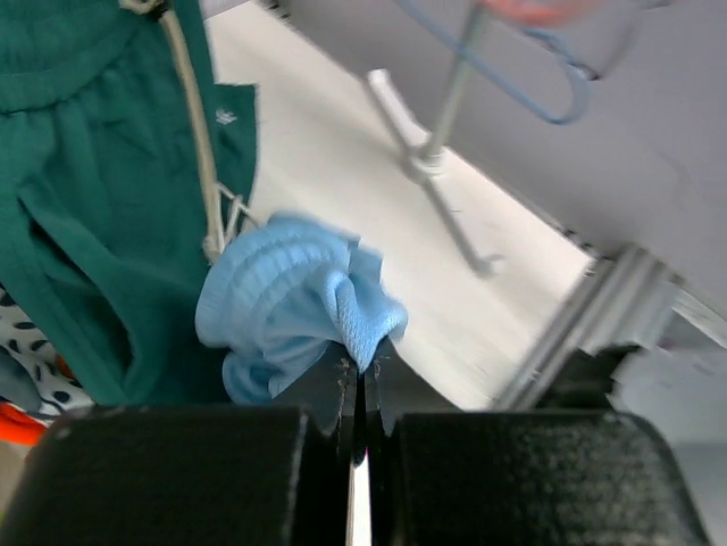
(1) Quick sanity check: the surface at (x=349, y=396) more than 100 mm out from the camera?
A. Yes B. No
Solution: B. No
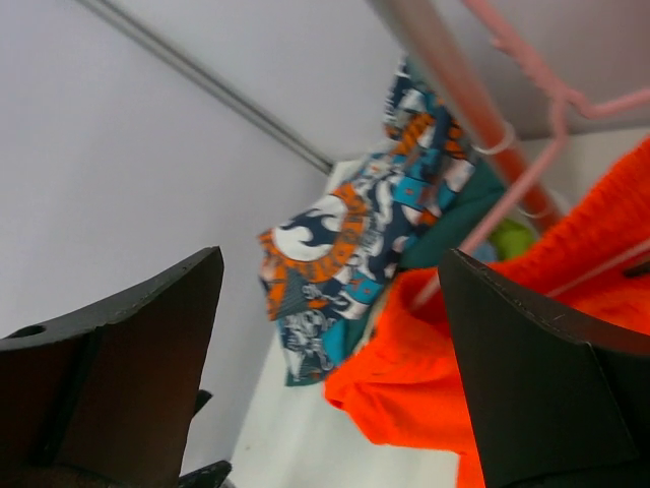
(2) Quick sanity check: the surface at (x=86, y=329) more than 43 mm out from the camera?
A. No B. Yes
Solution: B. Yes
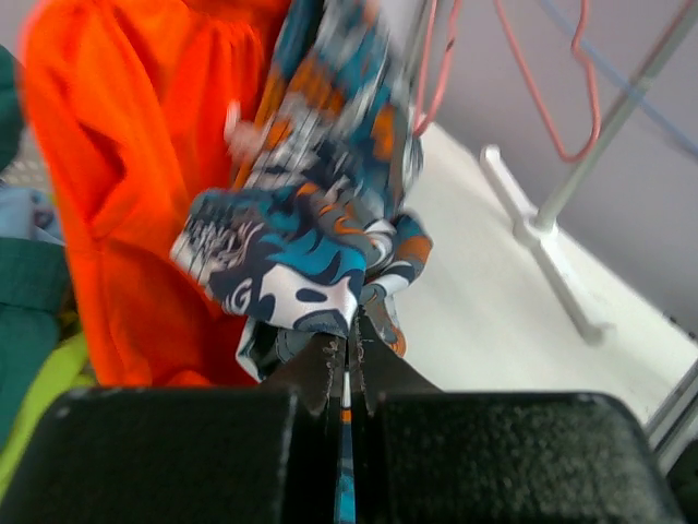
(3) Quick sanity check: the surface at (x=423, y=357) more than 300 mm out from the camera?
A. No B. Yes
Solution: B. Yes
